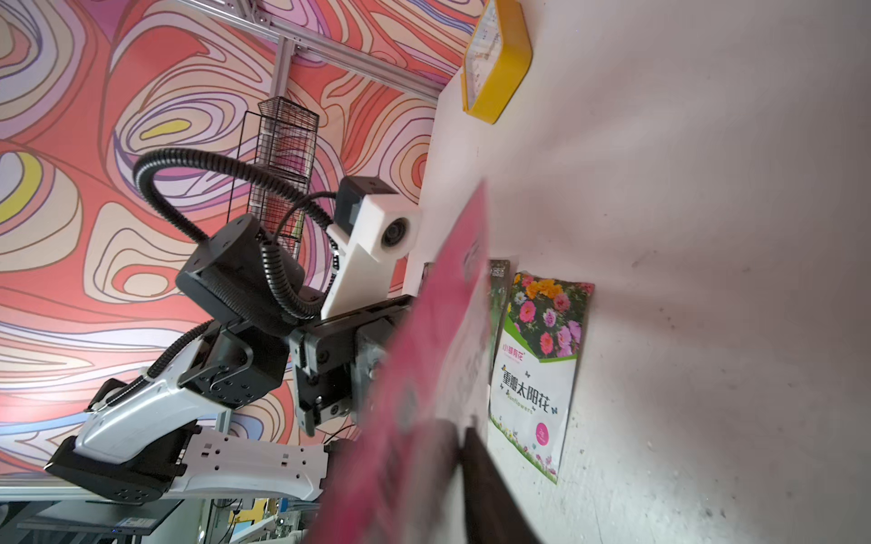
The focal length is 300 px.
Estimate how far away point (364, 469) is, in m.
0.065
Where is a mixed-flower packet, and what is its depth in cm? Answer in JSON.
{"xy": [542, 331], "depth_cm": 27.8}
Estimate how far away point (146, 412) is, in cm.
29.6
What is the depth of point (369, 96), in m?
0.778
